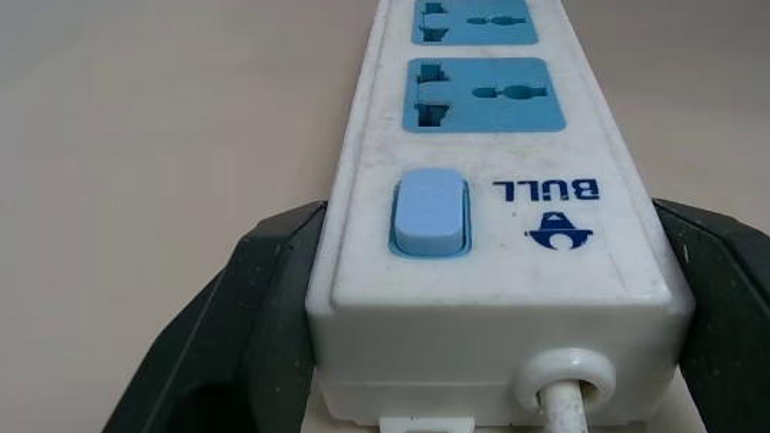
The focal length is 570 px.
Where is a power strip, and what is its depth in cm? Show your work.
Position in the image: (492, 166)
Endpoints: (329, 200), (639, 177)
Span in the image = √((639 - 329)² + (200 - 177)²) = 311 px
Physical span ≈ 5.5 cm
Depth = focal length × physical span / span in the image = 570 × 5.5 / 311 = 10.1 cm
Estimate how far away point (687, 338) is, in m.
0.082
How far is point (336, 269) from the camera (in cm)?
8.5
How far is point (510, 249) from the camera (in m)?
0.087
